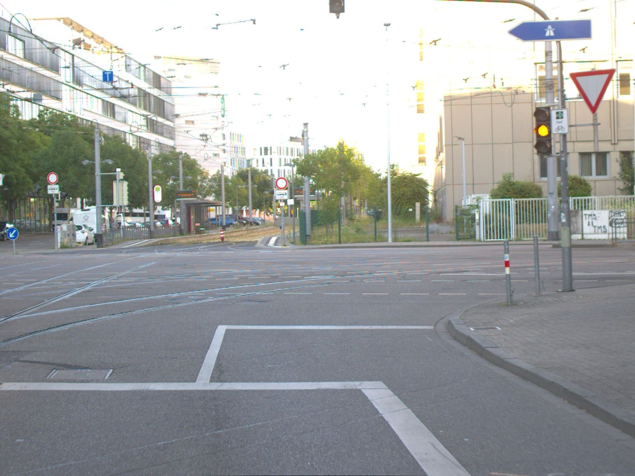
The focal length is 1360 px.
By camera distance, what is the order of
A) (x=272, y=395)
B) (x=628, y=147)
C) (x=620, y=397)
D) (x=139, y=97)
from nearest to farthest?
(x=620, y=397) < (x=272, y=395) < (x=139, y=97) < (x=628, y=147)

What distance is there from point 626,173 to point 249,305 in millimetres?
59906

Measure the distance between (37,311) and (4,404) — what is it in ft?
36.9

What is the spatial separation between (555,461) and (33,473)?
3.27m

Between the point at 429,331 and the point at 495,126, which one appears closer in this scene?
the point at 429,331

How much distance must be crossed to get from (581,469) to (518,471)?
1.40 ft

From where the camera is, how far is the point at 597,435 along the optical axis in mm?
9616

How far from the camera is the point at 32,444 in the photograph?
30.6 feet

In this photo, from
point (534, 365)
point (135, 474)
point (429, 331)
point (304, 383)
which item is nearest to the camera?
point (135, 474)

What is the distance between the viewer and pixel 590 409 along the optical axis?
1078 centimetres

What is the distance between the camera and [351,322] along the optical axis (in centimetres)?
1941

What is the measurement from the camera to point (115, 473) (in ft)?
27.2

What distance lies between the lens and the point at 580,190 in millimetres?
66914

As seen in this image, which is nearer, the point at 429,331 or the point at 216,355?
the point at 216,355

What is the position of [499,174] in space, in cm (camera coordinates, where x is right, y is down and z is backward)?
(1063, -371, -7967)

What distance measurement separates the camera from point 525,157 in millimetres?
79606

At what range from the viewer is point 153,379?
12995mm

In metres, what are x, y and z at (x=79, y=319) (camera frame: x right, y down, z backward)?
(-3.51, 1.20, -19.99)

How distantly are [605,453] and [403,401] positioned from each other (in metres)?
2.73

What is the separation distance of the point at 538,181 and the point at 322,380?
2197 inches

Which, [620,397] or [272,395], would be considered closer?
[620,397]

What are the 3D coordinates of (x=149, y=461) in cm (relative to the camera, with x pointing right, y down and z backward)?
(-108, 143, -871)

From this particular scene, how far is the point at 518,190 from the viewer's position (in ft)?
221
